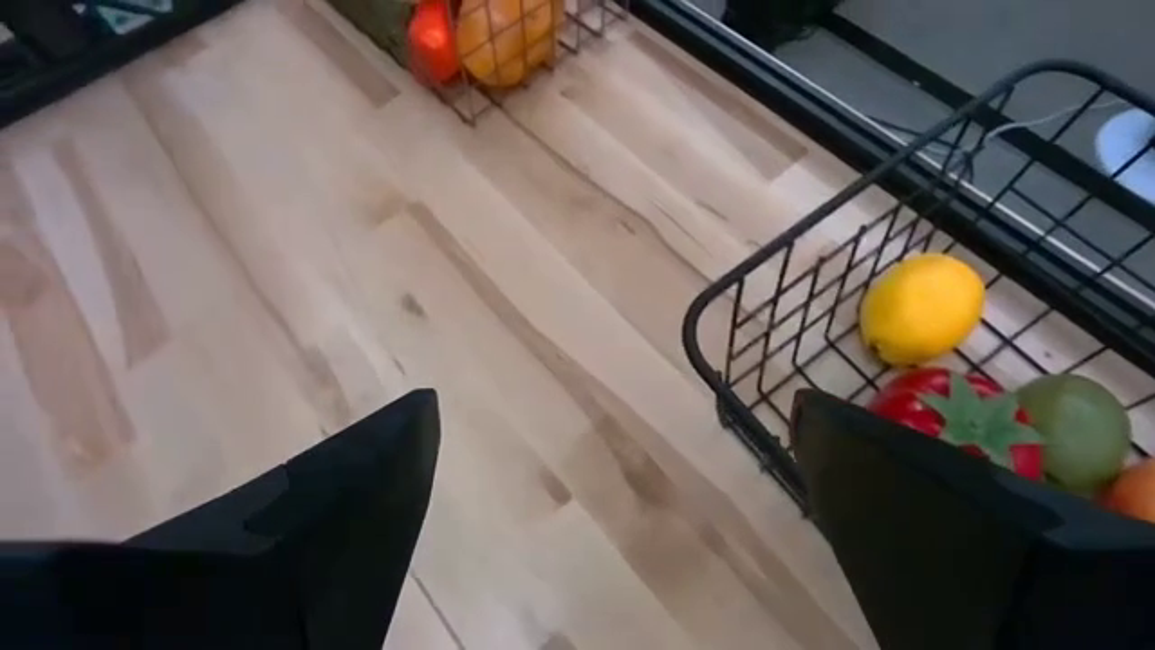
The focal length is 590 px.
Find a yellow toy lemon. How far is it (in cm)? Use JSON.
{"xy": [921, 315], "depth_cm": 28.5}
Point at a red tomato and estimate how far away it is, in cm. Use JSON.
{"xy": [993, 443], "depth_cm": 23.4}
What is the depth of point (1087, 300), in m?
0.311
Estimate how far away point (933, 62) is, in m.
1.536
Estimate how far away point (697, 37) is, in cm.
43.1
